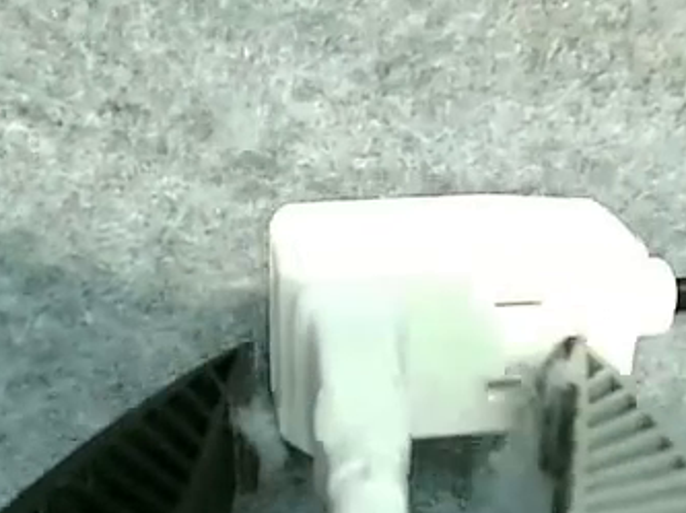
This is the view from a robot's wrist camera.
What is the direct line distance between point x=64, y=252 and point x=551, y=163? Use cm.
I'd say 6.7 centimetres.
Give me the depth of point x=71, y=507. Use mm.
The camera is 98 millimetres from point x=71, y=507.
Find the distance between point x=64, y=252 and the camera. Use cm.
Point x=64, y=252 sits about 12.5 centimetres away.
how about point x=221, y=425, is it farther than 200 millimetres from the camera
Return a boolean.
false
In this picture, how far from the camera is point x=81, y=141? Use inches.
The camera is 4.7 inches from point x=81, y=141.
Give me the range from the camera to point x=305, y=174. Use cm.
12.5 centimetres, roughly.
